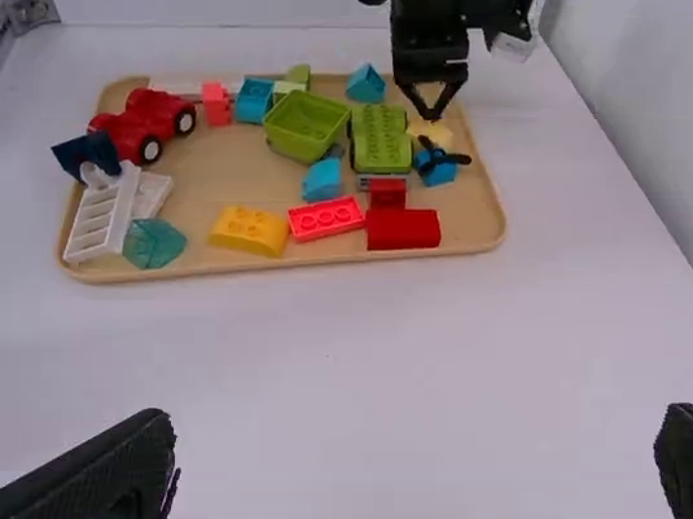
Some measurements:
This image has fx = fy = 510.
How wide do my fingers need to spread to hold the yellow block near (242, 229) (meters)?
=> Something like 0.036 meters.
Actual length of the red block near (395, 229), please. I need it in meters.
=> I make the red block near (395, 229) about 0.063 meters.
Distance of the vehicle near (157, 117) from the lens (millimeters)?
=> The depth is 480 millimeters.
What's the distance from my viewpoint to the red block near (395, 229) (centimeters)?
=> The depth is 44.2 centimeters.
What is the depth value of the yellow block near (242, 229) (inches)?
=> It's 16.5 inches away.
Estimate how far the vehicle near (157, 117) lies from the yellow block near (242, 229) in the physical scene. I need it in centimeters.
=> 16.3 centimeters or so.
